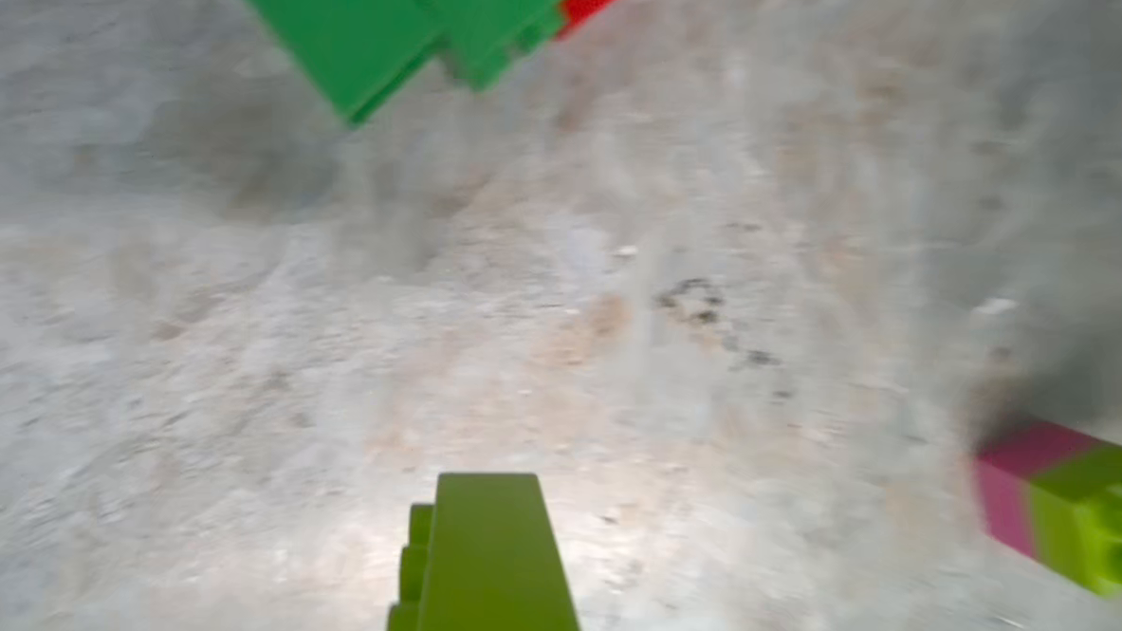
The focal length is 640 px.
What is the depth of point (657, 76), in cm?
19.3
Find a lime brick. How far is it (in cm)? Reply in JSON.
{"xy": [1087, 493], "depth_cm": 19.6}
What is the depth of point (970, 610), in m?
0.239
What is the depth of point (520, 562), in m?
0.102
